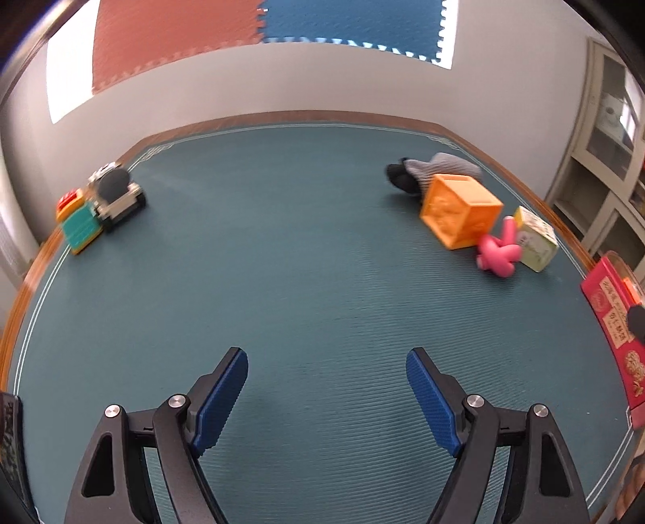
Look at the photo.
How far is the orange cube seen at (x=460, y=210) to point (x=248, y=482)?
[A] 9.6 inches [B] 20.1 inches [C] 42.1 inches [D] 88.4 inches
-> A
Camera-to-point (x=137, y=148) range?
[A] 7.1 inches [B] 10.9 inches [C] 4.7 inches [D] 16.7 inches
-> D
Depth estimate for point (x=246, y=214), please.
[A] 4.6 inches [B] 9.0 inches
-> B
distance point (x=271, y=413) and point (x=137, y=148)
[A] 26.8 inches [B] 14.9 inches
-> A
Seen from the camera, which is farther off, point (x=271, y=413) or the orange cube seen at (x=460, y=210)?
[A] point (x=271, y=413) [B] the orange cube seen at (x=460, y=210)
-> B
